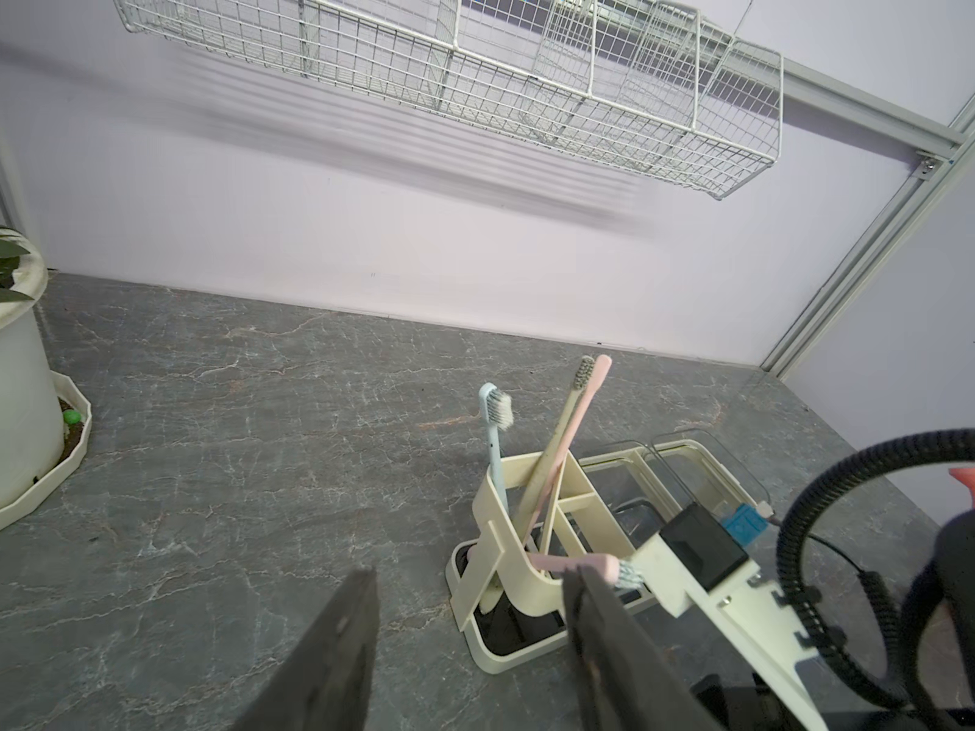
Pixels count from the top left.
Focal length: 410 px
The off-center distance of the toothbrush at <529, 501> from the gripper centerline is 4.2 centimeters right.
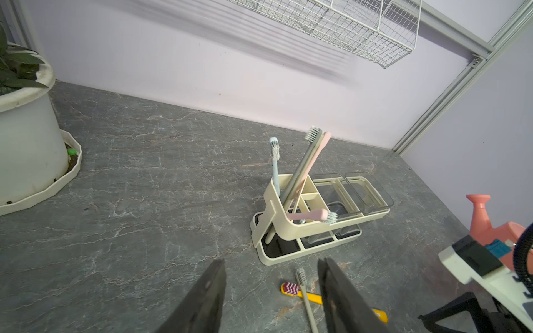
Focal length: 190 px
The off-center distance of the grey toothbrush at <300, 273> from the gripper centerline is 5.1 centimeters right.
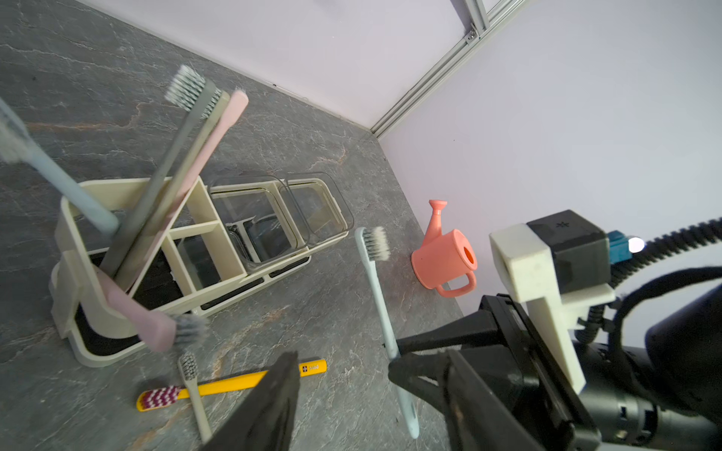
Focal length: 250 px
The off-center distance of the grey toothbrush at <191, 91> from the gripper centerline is 9.2 centimeters left.
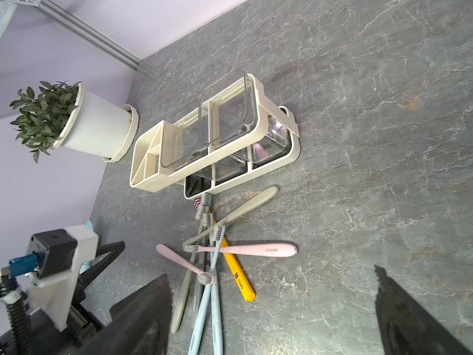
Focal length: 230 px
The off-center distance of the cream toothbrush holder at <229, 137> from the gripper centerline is 5.2 centimeters left.
